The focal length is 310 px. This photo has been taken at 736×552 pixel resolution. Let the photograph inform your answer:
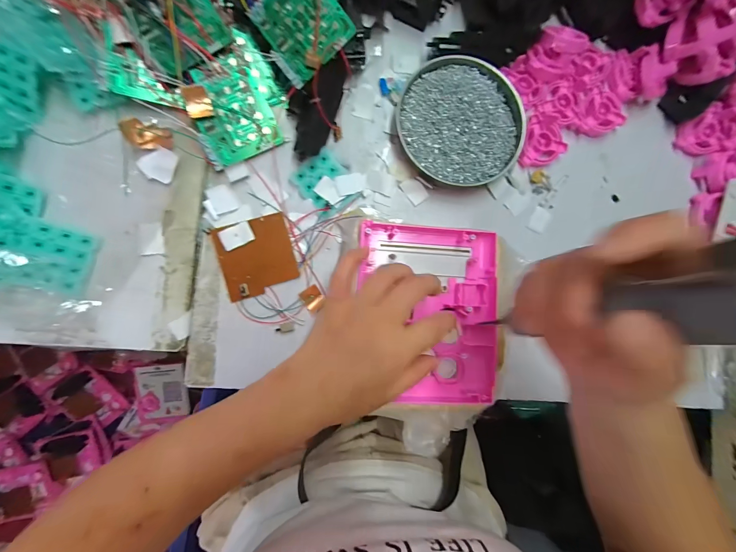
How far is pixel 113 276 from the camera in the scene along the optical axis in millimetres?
288

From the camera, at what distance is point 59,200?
0.288 meters

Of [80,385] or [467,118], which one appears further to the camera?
[80,385]

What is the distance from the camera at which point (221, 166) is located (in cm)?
30.4

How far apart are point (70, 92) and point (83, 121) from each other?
25mm

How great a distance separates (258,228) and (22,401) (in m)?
1.059

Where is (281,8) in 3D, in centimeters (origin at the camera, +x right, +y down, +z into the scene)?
(-7.7, -23.7, 27.4)

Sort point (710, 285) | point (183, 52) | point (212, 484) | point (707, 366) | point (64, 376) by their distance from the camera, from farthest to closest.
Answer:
point (64, 376) > point (707, 366) > point (183, 52) > point (212, 484) > point (710, 285)

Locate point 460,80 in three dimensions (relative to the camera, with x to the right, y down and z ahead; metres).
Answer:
(0.095, -0.202, 0.321)

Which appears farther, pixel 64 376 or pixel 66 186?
pixel 64 376

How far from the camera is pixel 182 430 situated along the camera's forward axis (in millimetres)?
226

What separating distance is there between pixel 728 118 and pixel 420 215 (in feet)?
1.265

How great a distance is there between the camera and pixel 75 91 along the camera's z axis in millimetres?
290

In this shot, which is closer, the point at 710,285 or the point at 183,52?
the point at 710,285

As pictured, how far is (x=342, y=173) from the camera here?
32.3 centimetres

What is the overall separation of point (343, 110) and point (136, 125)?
19.4cm

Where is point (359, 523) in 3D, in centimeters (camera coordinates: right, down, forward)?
(-0.7, 19.7, 24.7)

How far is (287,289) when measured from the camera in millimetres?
315

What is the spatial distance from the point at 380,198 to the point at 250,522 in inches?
14.58

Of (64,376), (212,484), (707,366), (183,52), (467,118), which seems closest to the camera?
(212,484)

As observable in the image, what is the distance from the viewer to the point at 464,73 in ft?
1.068

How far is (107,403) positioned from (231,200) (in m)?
0.903

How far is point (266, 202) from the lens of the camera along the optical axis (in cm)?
31.5
